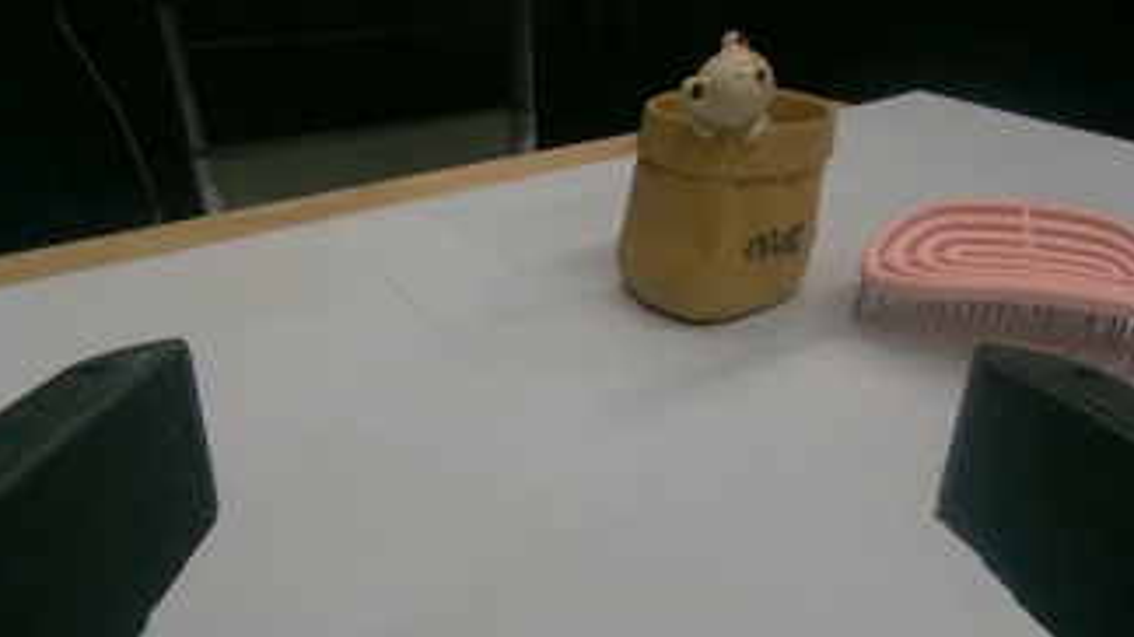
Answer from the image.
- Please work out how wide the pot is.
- About 0.072 m.
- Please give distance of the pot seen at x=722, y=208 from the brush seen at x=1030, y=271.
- About 0.117 m.
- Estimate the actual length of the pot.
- About 0.102 m.
